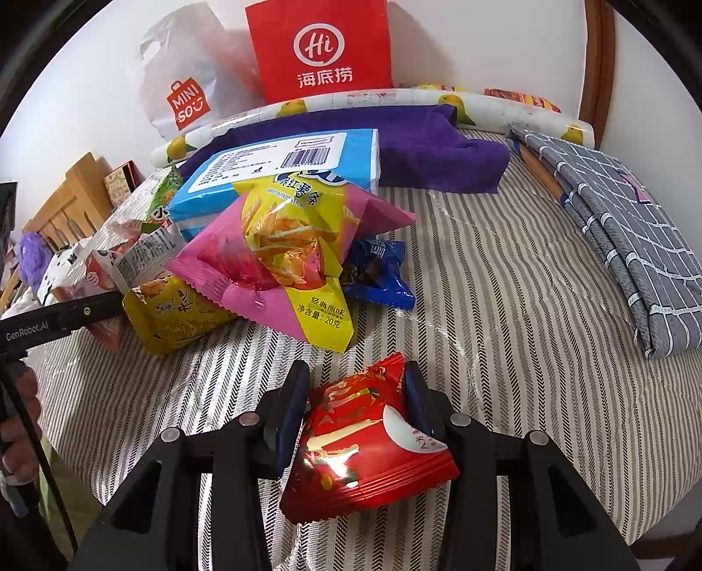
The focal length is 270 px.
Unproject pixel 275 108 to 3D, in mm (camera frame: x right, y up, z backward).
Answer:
(-131, 308, -343)

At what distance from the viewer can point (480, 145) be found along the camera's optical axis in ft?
0.634

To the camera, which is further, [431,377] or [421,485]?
[431,377]

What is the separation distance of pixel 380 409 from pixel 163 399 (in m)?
0.132

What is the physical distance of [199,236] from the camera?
12.0cm

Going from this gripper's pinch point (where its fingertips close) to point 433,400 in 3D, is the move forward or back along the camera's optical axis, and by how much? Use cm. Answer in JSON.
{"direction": "back", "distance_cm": 4.2}

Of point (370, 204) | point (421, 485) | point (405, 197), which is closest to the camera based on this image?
point (421, 485)

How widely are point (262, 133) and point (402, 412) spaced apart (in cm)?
43.5

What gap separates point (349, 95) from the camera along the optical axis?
328 millimetres

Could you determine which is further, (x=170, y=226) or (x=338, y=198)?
(x=170, y=226)

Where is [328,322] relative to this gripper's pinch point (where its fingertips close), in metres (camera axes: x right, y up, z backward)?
(-0.014, 0.025, 0.000)

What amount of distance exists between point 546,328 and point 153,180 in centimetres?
62.6

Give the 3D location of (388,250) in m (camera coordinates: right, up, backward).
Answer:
(0.019, 0.029, -0.159)

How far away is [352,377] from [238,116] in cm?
46.8

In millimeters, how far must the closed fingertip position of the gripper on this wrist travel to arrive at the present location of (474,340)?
63

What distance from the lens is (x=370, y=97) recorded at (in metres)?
0.326

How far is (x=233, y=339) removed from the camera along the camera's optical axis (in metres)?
0.146

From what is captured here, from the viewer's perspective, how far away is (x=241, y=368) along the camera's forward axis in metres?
0.134

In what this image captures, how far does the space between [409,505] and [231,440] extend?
0.078m

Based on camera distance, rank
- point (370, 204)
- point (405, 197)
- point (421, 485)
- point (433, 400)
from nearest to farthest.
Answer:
point (421, 485), point (433, 400), point (370, 204), point (405, 197)

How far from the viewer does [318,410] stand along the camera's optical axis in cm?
9.5

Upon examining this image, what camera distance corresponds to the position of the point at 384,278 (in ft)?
0.460

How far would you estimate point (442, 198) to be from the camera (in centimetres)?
21.6

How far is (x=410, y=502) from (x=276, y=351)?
0.101 meters

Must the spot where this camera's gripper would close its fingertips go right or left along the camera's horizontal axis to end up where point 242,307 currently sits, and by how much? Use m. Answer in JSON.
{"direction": "left", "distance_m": 0.057}

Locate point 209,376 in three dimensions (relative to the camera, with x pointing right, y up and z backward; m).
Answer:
(-0.083, -0.044, -0.132)

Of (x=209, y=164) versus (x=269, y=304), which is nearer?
(x=269, y=304)
